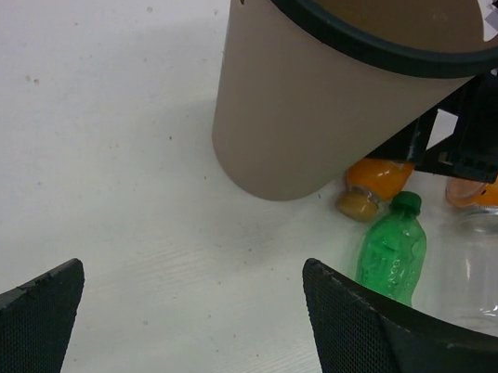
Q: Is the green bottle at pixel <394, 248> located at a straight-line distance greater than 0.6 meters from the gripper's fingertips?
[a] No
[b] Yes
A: [a] No
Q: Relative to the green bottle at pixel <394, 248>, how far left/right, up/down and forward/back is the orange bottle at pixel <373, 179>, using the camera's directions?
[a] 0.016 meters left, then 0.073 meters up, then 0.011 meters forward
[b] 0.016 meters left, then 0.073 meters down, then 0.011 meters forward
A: [a] 0.016 meters left, then 0.073 meters up, then 0.011 meters forward
